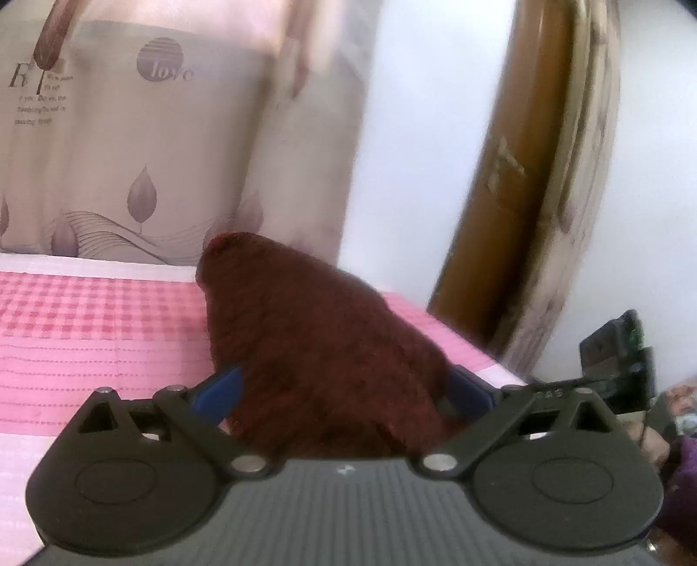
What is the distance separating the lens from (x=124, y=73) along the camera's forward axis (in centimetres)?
31.0

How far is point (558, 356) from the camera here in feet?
4.631

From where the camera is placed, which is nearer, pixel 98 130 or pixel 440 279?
pixel 98 130

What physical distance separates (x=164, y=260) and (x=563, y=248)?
136.8 centimetres

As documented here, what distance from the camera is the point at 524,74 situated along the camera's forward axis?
794 mm

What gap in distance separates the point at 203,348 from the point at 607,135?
1813mm

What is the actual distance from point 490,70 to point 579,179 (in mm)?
630

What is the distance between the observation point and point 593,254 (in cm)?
128.9

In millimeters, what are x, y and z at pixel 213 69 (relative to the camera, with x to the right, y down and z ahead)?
(-209, -349, 389)

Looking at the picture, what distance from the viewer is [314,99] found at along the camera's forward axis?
500mm

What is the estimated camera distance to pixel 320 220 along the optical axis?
62.8 cm

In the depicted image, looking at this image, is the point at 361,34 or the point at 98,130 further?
the point at 361,34

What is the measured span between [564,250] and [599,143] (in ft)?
1.897

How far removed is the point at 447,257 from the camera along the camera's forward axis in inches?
36.97

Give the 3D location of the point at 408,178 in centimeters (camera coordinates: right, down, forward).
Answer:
(14.2, -27.1, 72.4)

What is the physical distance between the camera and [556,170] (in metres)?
1.027

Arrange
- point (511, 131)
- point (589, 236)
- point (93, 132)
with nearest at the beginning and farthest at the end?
point (93, 132) < point (511, 131) < point (589, 236)

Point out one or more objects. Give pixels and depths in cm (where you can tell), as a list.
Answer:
- pink checked bedspread (87, 317): 29.0 cm
- dark red patterned garment (322, 348)
- purple sleeve (680, 475)
- leaf-printed curtain (131, 152): 38.0 cm
